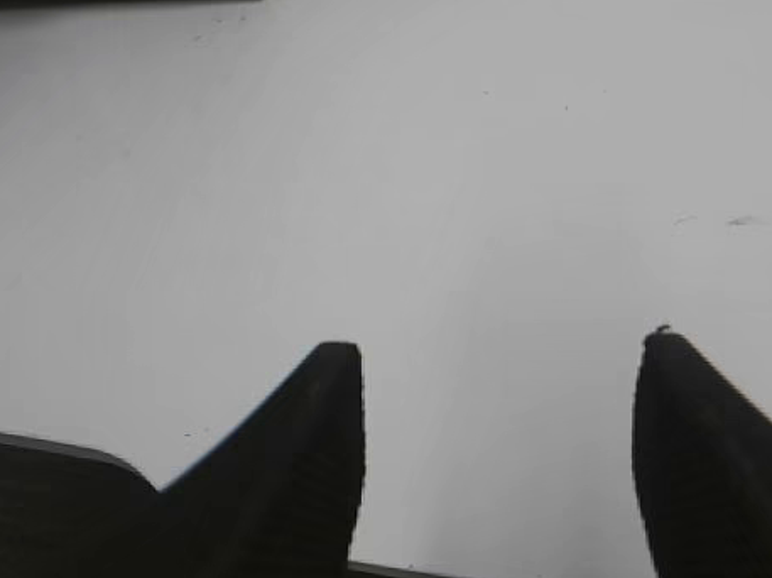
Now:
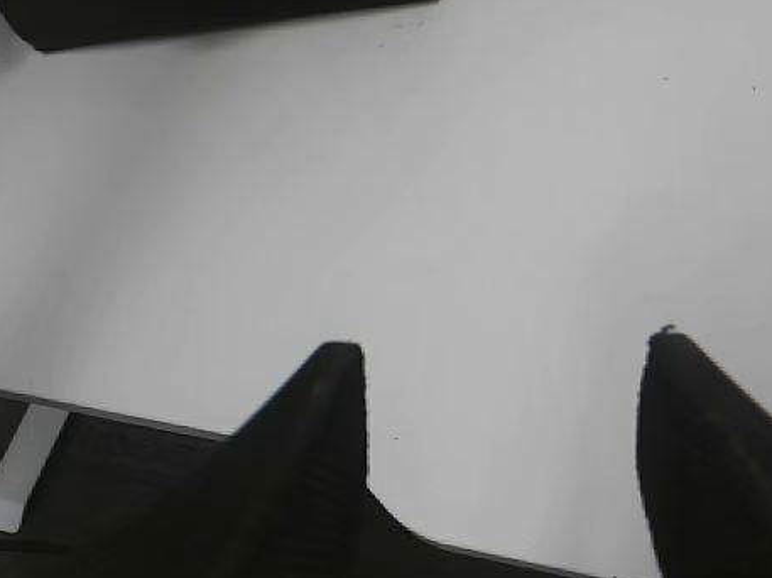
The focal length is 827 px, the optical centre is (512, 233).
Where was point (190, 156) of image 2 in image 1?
out of view
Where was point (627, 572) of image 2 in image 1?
[426, 562]
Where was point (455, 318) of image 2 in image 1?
[263, 314]
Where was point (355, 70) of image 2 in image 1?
[169, 60]
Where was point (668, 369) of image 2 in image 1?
on the gripper
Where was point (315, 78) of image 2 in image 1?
[123, 65]
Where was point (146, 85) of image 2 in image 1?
out of view
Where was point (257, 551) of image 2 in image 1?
on the gripper
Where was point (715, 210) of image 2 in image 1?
[527, 216]
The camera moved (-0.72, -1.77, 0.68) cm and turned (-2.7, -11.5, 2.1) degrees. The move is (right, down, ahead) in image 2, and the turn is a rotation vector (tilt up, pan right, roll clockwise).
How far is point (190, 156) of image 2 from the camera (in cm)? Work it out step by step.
In image 1: out of view, so can't triangulate
Depth ~ 43.4 cm
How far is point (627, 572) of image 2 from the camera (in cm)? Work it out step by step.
In image 1: (426, 562)
Lens distortion: small
Without the rotation = (426, 562) rotated by (2.7, 11.5, -2.1) degrees = (604, 518)
Shift in y = 518 - 572 = -54 px
Pixels from centre = 518 - 233 = 285 px
Depth = (focal length * move down - pixels from centre * move ahead) / shift = (827 * (-1.77) - 285 * 0.68) / (-54) = (-1463.79 - 193.8) / (-54) = -1657.59 / (-54) = 30.7 cm
